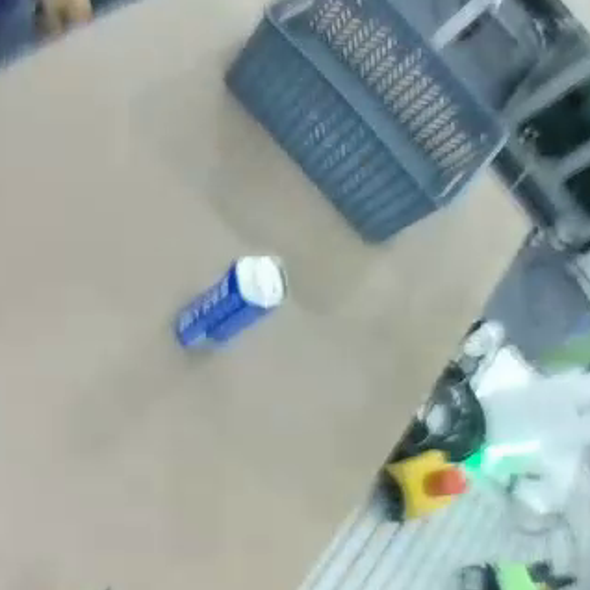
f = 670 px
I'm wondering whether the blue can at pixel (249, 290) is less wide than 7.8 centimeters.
Yes.
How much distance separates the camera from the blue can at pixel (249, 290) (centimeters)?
Roughly 53.3 centimeters from the viewpoint.
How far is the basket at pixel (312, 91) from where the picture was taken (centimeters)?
Close to 67.9 centimeters.
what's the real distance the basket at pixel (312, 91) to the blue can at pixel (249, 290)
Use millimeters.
They're about 288 millimeters apart.
